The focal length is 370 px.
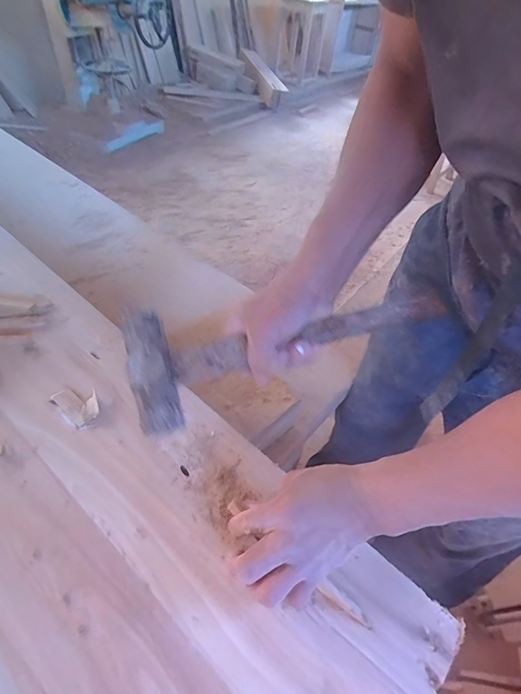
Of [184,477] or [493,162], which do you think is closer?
[493,162]

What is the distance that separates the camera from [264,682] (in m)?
0.307

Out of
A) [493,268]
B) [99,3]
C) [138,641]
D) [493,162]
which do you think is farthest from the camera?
[99,3]

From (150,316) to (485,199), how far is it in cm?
33.4

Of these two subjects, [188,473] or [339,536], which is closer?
[339,536]

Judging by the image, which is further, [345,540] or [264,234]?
[264,234]

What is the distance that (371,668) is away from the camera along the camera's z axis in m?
0.316

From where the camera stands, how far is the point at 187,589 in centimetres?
34.1

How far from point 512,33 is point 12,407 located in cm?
55.6

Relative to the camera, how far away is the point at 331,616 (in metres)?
0.338

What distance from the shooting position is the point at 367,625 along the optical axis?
335mm

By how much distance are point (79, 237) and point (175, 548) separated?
77.0cm

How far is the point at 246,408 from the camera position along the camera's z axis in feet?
1.764

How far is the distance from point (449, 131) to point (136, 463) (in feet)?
1.430

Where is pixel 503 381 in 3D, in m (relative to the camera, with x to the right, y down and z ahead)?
(0.323, 0.046, 0.497)

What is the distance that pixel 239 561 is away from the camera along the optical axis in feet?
1.040

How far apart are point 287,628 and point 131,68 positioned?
2756 millimetres

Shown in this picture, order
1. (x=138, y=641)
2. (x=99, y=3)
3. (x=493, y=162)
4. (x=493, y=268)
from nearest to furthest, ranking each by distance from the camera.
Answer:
(x=493, y=162), (x=138, y=641), (x=493, y=268), (x=99, y=3)

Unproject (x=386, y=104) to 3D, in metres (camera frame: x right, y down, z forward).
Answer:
(0.119, -0.228, 0.351)

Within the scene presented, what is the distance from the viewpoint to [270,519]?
324 mm

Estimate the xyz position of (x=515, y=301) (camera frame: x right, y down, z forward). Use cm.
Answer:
(23.1, -4.1, 33.8)

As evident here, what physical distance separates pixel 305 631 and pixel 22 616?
0.244 m

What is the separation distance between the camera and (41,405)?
45.1 centimetres
